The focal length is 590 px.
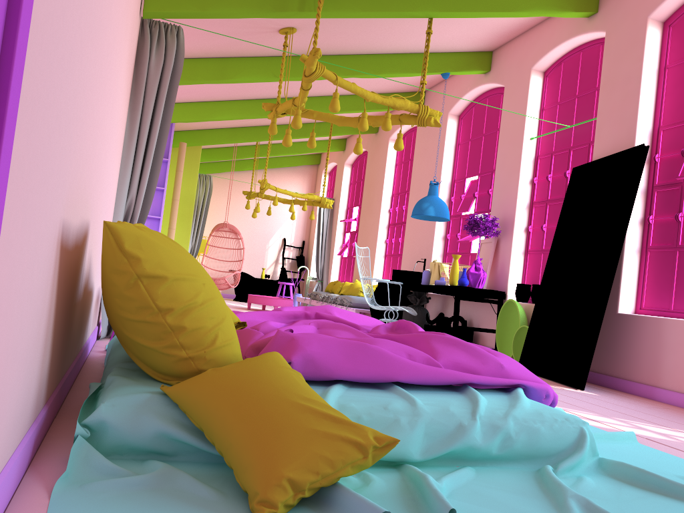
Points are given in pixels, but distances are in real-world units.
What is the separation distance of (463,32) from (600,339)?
3998 mm

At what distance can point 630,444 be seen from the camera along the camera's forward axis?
307 centimetres

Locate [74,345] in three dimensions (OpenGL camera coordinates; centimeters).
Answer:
(-130, -40, -289)

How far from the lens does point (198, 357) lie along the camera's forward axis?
2092 mm

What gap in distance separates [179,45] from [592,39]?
4.47 m

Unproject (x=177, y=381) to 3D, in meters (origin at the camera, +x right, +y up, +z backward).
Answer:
(-0.59, -0.42, -2.11)

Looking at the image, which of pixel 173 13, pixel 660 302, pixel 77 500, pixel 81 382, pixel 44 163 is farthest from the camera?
pixel 660 302

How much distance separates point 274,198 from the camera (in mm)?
11758

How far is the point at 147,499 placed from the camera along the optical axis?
1601mm

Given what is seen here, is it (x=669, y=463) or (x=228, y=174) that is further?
(x=228, y=174)

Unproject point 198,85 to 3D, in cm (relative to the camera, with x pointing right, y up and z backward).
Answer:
(-194, 241, -802)

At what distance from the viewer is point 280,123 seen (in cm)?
1123

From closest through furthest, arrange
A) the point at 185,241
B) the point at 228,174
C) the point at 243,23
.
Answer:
the point at 243,23 < the point at 185,241 < the point at 228,174

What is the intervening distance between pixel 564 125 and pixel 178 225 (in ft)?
24.9

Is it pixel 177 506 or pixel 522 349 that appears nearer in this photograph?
pixel 177 506

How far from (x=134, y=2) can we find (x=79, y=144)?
2.42 meters

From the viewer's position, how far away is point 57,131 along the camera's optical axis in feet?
5.06

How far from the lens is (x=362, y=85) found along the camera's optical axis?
915 centimetres

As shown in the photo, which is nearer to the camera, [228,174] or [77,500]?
[77,500]

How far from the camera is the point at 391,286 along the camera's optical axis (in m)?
8.78

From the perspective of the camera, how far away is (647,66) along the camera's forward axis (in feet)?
18.4

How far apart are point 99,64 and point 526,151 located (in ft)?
19.5

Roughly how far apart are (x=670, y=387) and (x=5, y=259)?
5.13 metres
